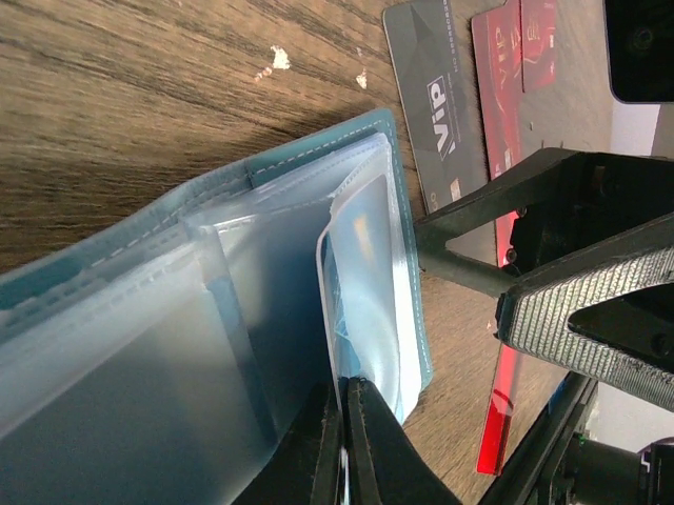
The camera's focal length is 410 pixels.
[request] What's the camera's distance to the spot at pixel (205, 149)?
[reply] The depth is 3.2 inches.
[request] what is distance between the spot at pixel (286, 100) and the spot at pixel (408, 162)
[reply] It's about 2.4 inches.
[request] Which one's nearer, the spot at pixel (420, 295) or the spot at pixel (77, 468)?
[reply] I'd say the spot at pixel (77, 468).
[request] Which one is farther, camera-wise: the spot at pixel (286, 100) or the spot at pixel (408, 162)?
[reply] The more distant is the spot at pixel (408, 162).
